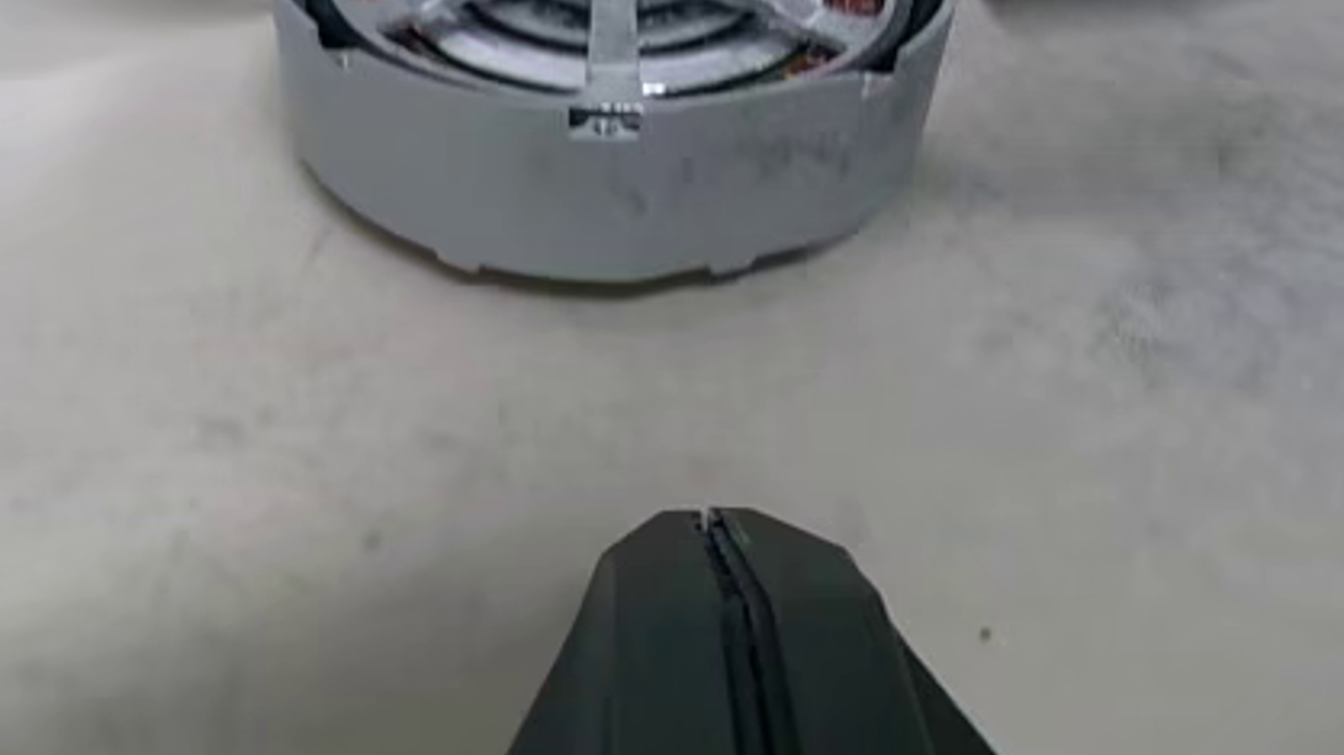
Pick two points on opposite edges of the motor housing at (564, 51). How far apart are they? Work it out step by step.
Actual size ~ 8.6 cm
Opposite edges: (281, 51), (943, 51)
Apparent size = 943 - 281 = 662 px
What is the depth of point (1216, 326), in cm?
16.7
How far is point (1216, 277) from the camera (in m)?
0.17
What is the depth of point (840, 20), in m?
0.17
